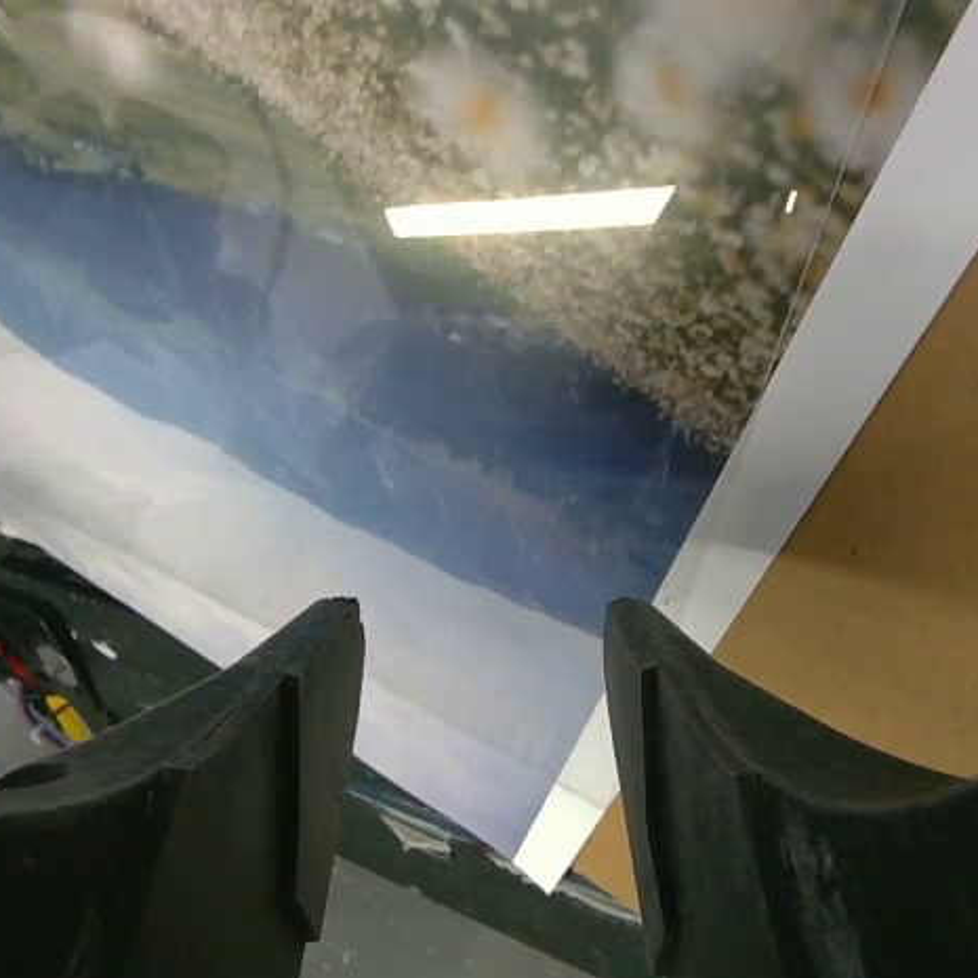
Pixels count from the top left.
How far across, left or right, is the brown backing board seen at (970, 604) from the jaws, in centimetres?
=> 8.6 cm to the right
